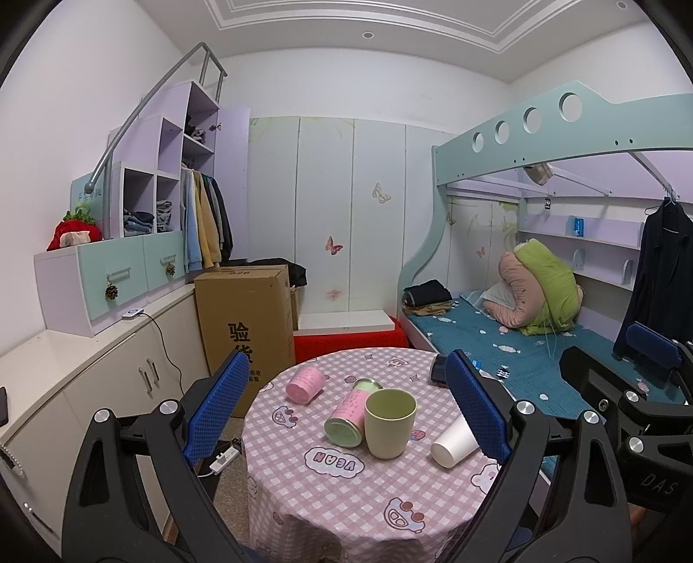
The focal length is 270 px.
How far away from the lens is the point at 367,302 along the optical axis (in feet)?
6.694

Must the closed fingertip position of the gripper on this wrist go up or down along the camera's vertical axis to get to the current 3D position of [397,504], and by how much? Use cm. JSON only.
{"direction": "down", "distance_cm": 28.1}

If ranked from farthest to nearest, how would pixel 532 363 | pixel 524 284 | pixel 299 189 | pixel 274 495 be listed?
pixel 299 189, pixel 524 284, pixel 532 363, pixel 274 495

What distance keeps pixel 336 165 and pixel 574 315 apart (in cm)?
203.1

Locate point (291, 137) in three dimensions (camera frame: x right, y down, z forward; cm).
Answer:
(-40.5, -102.2, 172.1)

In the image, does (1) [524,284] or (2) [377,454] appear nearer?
(2) [377,454]

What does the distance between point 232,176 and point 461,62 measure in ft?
7.398

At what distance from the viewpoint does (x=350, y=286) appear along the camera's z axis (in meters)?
1.997

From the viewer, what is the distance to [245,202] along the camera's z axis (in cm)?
171.7

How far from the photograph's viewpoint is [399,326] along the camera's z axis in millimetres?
1974

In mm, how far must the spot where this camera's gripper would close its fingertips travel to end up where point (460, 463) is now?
378

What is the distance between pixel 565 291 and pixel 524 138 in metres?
1.000

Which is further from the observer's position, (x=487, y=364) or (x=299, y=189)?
(x=299, y=189)

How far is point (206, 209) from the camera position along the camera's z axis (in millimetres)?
1330

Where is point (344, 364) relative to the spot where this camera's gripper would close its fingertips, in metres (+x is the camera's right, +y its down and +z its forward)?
(-0.006, 0.193, 0.545)

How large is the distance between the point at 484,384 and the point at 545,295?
1714mm

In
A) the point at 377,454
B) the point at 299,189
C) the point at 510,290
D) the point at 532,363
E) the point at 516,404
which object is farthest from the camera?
the point at 299,189

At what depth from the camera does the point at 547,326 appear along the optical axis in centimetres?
129.0

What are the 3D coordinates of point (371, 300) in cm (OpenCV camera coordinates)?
(18.5, 17.0, 204.2)

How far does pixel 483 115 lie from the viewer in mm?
1843

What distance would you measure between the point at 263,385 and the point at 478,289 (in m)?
1.852

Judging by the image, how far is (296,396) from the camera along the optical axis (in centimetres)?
50.7

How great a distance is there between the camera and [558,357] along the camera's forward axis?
1036mm

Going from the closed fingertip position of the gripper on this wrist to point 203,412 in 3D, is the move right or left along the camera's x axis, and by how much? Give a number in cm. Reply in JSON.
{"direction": "left", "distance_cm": 4.8}

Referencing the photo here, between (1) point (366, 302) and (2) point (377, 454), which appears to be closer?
(2) point (377, 454)

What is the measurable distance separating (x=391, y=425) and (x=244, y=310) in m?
1.022

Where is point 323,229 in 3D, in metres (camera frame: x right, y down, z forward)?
(-0.172, -0.351, 1.889)
